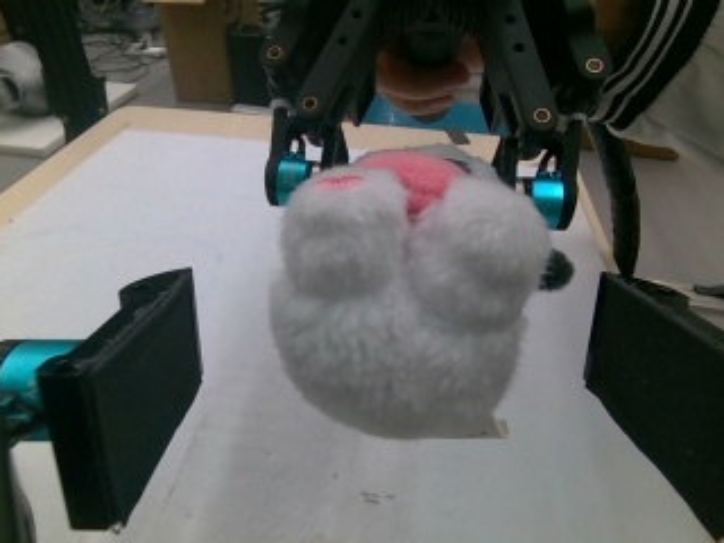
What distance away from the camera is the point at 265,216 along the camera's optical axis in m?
0.435

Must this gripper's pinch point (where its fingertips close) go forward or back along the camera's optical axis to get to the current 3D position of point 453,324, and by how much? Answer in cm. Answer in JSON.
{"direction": "back", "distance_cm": 3.3}

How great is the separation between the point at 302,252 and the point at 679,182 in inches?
93.58

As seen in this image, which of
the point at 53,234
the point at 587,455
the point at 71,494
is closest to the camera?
the point at 71,494

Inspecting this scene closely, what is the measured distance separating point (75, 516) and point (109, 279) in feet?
1.107

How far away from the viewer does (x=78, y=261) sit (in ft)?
1.239

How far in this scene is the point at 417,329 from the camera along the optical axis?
0.080 m

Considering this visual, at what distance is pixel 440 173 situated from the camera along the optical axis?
0.096 m

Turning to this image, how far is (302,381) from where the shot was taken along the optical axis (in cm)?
8.5

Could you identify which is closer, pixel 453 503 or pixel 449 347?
pixel 449 347

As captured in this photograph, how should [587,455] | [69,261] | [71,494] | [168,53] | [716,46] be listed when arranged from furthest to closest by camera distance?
1. [168,53]
2. [69,261]
3. [587,455]
4. [716,46]
5. [71,494]

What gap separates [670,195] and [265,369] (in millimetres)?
2101

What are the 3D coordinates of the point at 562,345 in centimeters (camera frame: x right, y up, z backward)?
(13.5, -5.0, -33.6)

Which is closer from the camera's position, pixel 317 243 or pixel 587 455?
pixel 317 243

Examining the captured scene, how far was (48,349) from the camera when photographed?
76mm

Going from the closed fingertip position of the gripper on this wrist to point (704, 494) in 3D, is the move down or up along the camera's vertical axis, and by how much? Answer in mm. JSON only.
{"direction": "down", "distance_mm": 23}

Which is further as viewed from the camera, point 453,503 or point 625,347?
point 453,503

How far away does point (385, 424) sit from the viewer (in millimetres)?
86

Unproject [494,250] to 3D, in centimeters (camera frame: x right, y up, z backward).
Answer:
(2.0, 0.3, -7.6)

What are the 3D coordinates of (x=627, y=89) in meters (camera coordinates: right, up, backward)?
(0.135, 0.092, -0.252)

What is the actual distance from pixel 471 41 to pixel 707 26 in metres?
0.118

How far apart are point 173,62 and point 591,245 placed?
2.208m

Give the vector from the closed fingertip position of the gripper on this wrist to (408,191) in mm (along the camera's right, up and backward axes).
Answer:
(3, 22, 22)

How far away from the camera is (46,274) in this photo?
14.32 inches

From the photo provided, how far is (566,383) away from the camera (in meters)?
0.311

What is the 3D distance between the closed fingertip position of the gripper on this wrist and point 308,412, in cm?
19.0

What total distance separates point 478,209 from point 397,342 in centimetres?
2.5
